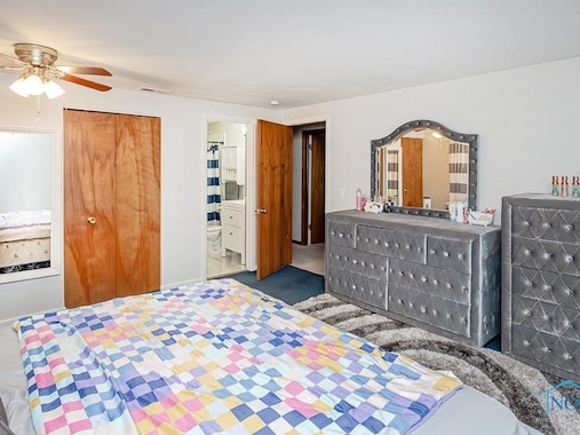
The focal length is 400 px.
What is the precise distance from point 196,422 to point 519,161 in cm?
329

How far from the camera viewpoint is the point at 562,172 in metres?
3.13

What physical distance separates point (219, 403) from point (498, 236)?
2769mm

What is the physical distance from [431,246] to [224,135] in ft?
16.2

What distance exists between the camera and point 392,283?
3.75 metres

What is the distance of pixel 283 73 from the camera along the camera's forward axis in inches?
142

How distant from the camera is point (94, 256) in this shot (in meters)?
4.31

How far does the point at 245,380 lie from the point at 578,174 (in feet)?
9.81

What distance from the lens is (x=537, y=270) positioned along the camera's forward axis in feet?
9.24

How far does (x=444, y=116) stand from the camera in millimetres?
3900

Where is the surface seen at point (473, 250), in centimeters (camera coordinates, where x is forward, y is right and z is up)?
(313, 145, -26)

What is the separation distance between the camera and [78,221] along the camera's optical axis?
13.7ft

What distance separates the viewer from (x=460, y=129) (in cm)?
378

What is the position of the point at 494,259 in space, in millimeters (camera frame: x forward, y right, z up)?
(3251, 1688, -344)

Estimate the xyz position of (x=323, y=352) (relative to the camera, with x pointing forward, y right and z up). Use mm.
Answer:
(1823, 153, -613)

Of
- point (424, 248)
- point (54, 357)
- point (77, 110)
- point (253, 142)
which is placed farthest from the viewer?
point (253, 142)

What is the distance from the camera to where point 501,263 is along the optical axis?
307 centimetres

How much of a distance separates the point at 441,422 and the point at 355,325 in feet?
7.59

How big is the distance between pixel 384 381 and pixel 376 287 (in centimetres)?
237

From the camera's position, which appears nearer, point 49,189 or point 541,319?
point 541,319

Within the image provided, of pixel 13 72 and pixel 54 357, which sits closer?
pixel 54 357

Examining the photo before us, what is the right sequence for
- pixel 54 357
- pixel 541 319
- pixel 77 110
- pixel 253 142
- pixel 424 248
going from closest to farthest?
pixel 54 357 < pixel 541 319 < pixel 424 248 < pixel 77 110 < pixel 253 142

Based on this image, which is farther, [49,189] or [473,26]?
[49,189]
